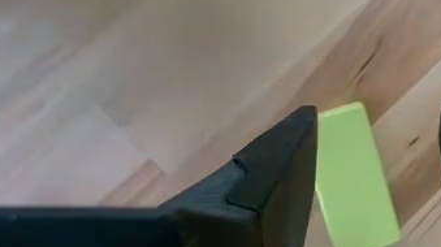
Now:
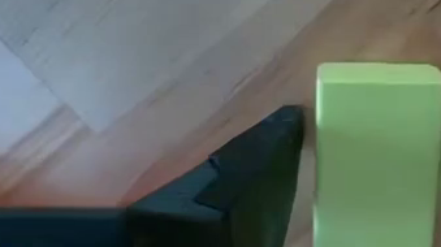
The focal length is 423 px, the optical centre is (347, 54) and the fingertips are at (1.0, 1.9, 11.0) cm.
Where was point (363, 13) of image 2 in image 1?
[322, 88]
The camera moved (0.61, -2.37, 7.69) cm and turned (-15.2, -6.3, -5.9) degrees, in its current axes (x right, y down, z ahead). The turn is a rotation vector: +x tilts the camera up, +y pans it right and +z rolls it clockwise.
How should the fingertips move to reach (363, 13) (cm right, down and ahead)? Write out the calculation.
Match in image 1: (322, 88)
Lens distortion: small
Corrected for the turn = (322, 88) rotated by (15.2, 6.3, 5.9) degrees = (371, -25)
Disparity in y = -25 − 13 = -38 px
Pixels from centre = -25 − 54 = -79 px
Depth = (focal length × move down − pixels from centre × move ahead) ÷ disparity = (423 × (-2.37) − (-79) × 7.69) ÷ (-38) = (-1002.51 − (-607.51)) ÷ (-38) = -395 ÷ (-38) = 10.4 cm
Right of the camera = (x − centre x) × depth ÷ focal length = (363 − 347) × 10.4 ÷ 423 = 0.4 cm
Down from the camera = (y − centre y) × depth ÷ focal length = (13 − 54) × 10.4 ÷ 423 = -1.0 cm
From the fingertips = (right, down, depth) − fingertips = (0.4, -1.0, 10.4) − (1.0, 1.9, 11.0) = (-0.6, -2.9, -0.6) cm
Between the fingers? no
